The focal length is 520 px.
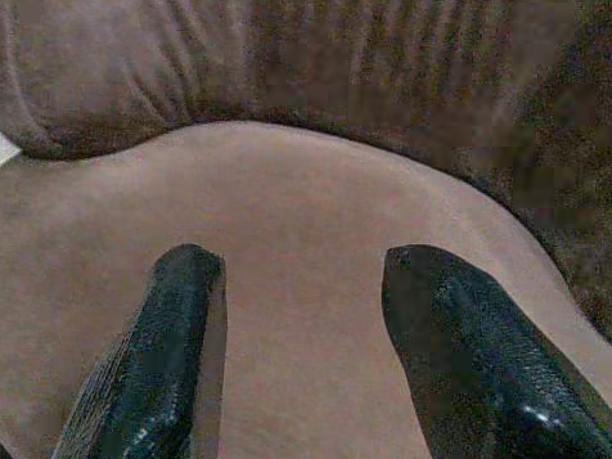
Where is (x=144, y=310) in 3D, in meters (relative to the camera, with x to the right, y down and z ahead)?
(-0.022, 0.011, 0.071)

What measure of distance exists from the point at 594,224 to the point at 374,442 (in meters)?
0.312

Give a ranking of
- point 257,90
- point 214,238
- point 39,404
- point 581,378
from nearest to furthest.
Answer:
point 581,378
point 39,404
point 214,238
point 257,90

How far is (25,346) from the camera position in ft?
1.389

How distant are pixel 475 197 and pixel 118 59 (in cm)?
44.6

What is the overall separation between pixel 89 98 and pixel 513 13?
46.8 cm

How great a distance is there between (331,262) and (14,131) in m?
0.377

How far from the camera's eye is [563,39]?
54.0 centimetres

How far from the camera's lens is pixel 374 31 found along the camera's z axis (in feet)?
1.999

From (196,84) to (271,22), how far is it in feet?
0.397

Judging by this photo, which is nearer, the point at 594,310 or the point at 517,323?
the point at 517,323

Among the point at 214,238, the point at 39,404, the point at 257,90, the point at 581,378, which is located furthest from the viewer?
the point at 257,90

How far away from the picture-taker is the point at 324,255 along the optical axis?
0.510 meters

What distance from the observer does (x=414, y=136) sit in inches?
25.88

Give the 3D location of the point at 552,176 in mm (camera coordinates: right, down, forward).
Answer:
(259, -56, 569)

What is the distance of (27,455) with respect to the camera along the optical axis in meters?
0.389

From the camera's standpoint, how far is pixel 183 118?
26.40 inches

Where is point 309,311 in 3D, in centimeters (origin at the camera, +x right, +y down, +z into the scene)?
(0.2, 7.2, 45.9)

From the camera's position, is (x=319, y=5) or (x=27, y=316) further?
(x=319, y=5)

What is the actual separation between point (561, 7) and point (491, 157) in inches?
6.64

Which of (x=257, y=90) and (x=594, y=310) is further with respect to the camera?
(x=257, y=90)

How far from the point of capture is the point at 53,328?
16.94 inches

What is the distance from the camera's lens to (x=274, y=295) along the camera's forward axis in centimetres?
46.6
